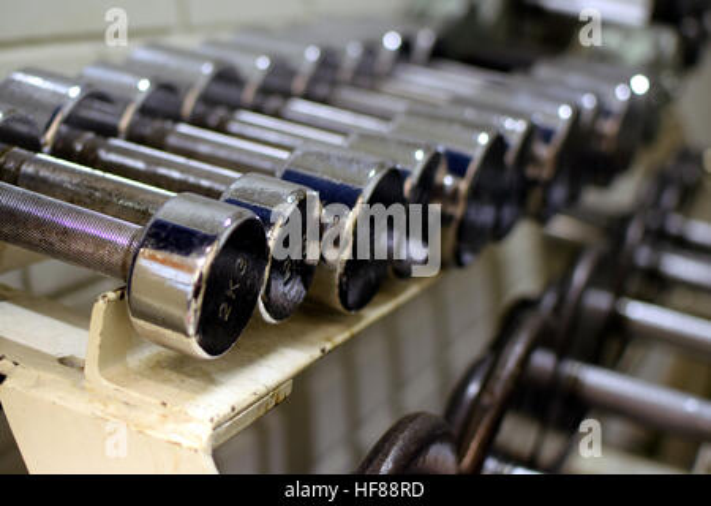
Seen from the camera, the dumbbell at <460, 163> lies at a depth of 58.9 centimetres.
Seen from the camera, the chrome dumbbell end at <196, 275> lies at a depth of 44.2 centimetres.
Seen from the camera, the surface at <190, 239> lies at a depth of 44.8 centimetres.
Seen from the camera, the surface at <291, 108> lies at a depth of 67.4 centimetres.
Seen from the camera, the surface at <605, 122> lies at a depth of 75.4 centimetres.
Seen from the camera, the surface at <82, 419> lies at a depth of 46.6 centimetres.
